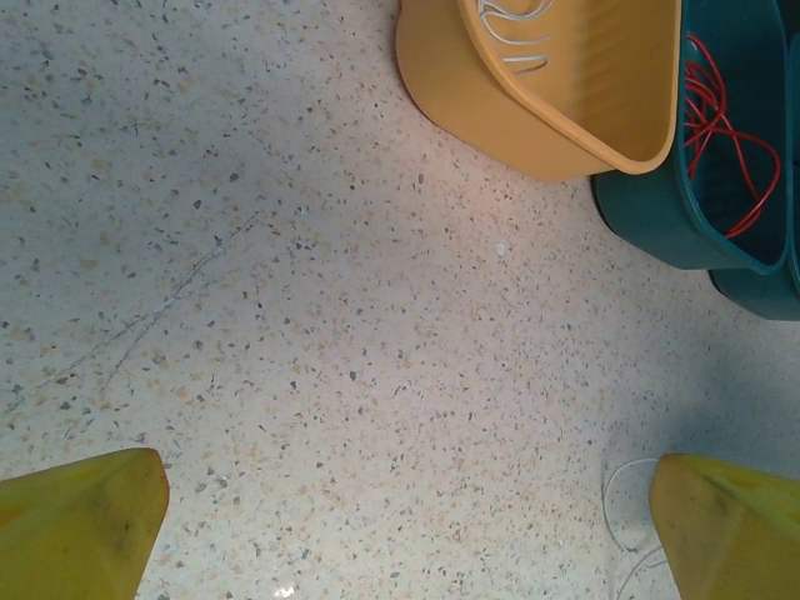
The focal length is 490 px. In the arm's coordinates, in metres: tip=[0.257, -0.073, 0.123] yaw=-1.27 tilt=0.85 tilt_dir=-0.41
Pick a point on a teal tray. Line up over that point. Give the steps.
Teal tray: pixel (676, 218)
Where the gripper would land: (231, 422)
Error right in the picture ≈ 0.239 m
Error up in the picture ≈ 0.109 m
Picture right, in the arm's axes = (cos(yaw), sin(yaw)) = (cos(-1.27), sin(-1.27)) = (0.296, -0.955)
Picture up, in the arm's axes = (-sin(yaw), cos(yaw)) = (0.955, 0.296)
Move = error right · picture right + error up · picture up = 0.239 · (0.296, -0.955) + 0.109 · (0.955, 0.296) = (0.175, -0.196) m
New position = tip + move = (0.257, -0.073) + (0.175, -0.196) = (0.432, -0.269) m
Length of the move = √(0.175² + (-0.196)²) = 0.263 m
Lined up before moving (within 0.02 m)? 0.263 ≥ 0.02, so no
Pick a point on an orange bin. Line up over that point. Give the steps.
Orange bin: pixel (559, 88)
Where the gripper would land: (231, 422)
Error right in the picture ≈ 0.198 m
Error up in the picture ≈ 0.202 m
Picture right, in the arm's axes = (cos(yaw), sin(yaw)) = (cos(-1.27), sin(-1.27)) = (0.296, -0.955)
Picture up, in the arm's axes = (-sin(yaw), cos(yaw)) = (0.955, 0.296)
Move = error right · picture right + error up · picture up = 0.198 · (0.296, -0.955) + 0.202 · (0.955, 0.296) = (0.252, -0.129) m
New position = tip + move = (0.257, -0.073) + (0.252, -0.129) = (0.509, -0.202) m
Length of the move = √(0.252² + (-0.129)²) = 0.283 m
Lined up before moving (within 0.02 m)? 0.283 ≥ 0.02, so no
